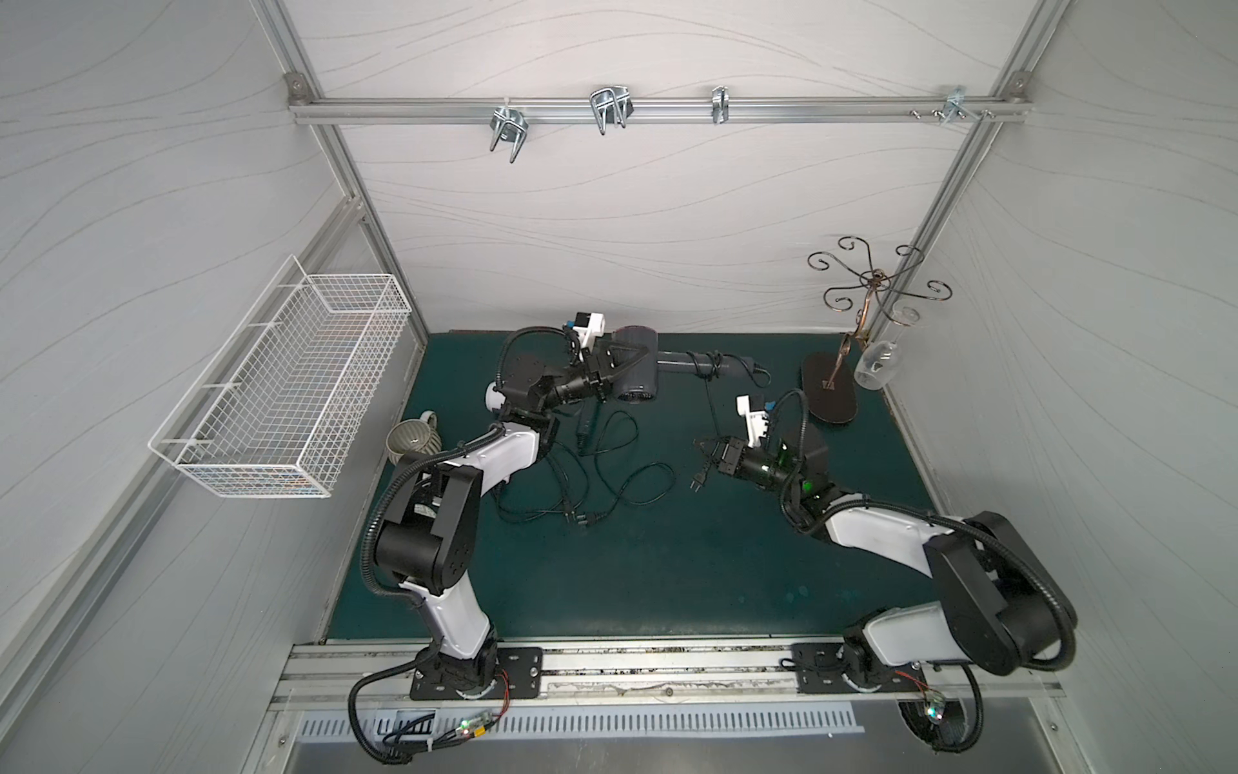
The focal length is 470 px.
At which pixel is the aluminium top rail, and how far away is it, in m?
(302, 108), 0.778 m
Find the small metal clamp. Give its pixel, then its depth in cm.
(721, 106), 80.7 cm
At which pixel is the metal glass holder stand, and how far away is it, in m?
(871, 283), 0.898 m
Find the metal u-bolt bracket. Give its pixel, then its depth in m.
(611, 105), 0.789 m
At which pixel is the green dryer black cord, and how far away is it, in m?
(674, 473), 0.969 m
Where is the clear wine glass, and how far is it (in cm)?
(877, 362), 87.0 cm
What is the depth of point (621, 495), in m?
0.95
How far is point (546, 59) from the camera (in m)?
0.79
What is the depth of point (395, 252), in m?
1.07
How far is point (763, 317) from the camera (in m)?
1.20
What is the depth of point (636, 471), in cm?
98.5
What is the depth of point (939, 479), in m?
1.03
